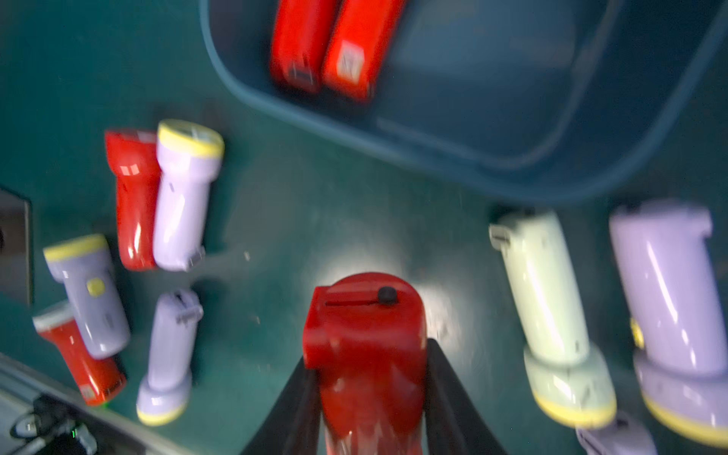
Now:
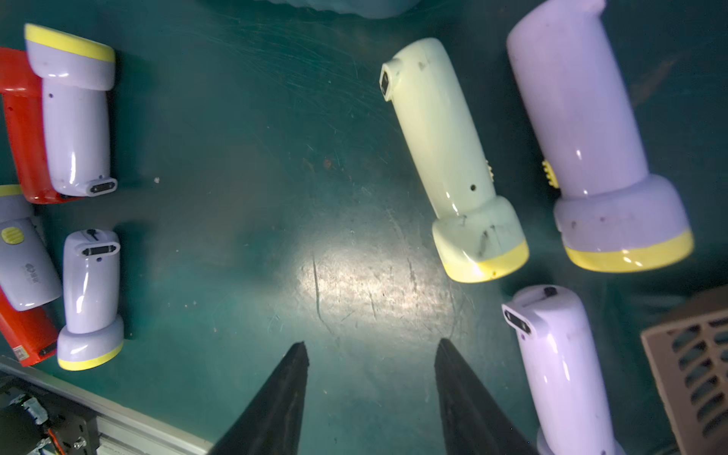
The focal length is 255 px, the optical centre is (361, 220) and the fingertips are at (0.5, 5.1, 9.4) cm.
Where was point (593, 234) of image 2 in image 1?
[678, 403]
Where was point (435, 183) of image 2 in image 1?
[541, 332]
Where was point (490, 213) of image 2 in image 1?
[591, 370]
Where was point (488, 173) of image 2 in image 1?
[585, 330]
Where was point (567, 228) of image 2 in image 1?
[652, 387]
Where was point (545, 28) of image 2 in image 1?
[658, 235]
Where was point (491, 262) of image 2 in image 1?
[590, 411]
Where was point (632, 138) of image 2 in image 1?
[717, 334]
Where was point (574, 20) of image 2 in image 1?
[683, 238]
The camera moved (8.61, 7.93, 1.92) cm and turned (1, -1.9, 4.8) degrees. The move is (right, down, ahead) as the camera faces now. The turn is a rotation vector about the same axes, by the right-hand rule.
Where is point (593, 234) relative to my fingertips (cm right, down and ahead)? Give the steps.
Same point in image 1: (678, 403)
Lens distortion: small, but non-square pixels can throw off triangulation
Estimated depth ~ 11.9 cm
Right of the camera = (x - centre x) * depth / focal length = (593 - 361) * 11.9 / 255 = 10.8 cm
Down from the camera = (y - centre y) * depth / focal length = (234 - 220) * 11.9 / 255 = 0.7 cm
From the fingertips = (right, down, depth) - fingertips = (10.8, 0.7, 11.9) - (0.5, 5.1, 9.4) = (10.3, -4.4, 2.5) cm
If I closed now, would that point be between the fingertips? no
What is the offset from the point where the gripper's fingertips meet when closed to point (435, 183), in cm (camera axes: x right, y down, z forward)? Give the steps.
Same point in image 1: (541, 332)
Lens distortion: small, but non-square pixels can throw off triangulation
Estimated depth ~ 14.2 cm
Right of the camera ~ 4.1 cm
Down from the camera ~ -1.9 cm
From the fingertips = (right, down, depth) - fingertips = (4.1, -1.9, 14.2) - (0.5, 5.1, 9.4) = (3.6, -7.0, 4.8) cm
If I closed now, would that point be between the fingertips? no
